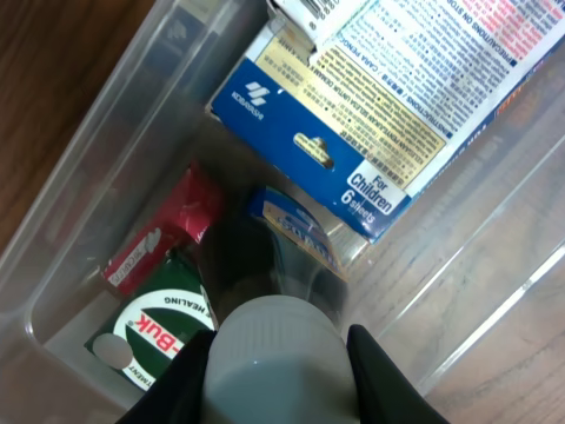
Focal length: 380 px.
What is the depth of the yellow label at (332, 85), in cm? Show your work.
Real size ≈ 8.8 cm
Opposite edges: (275, 37), (425, 165)
Apparent size = √((425 − 275)² + (165 − 37)²) = 197 px
Depth = focal length × real size ÷ apparent size = 380 × 8.8 ÷ 197 = 17.0 cm
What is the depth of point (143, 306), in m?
0.16
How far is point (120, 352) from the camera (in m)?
0.17
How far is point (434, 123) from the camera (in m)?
0.17
